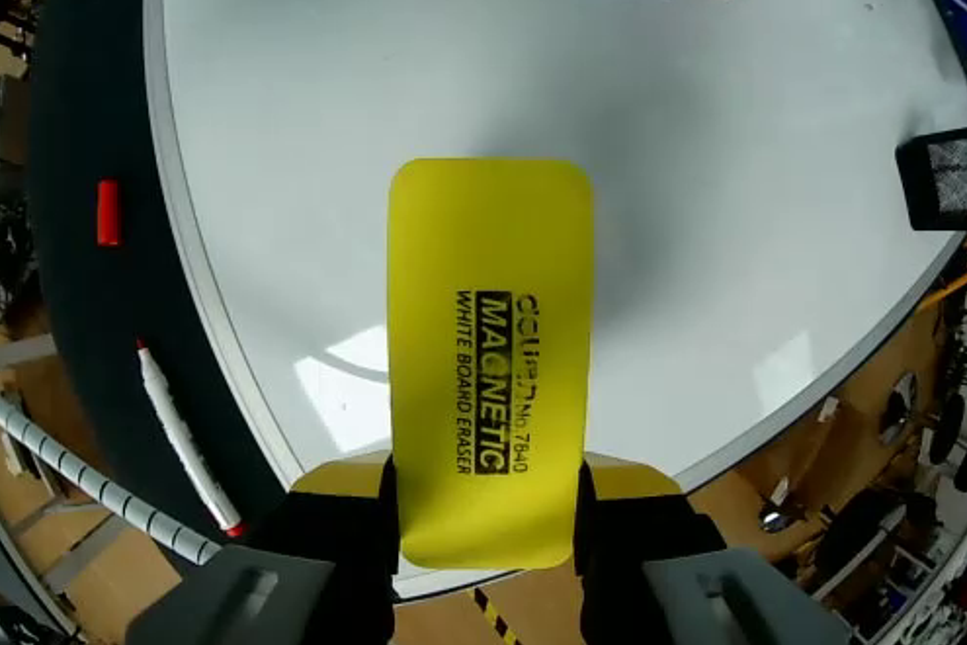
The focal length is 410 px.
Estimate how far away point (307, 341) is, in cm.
17.8
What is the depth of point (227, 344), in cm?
17.6
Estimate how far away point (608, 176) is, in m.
0.182
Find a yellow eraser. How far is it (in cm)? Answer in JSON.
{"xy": [491, 235], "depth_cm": 8.6}
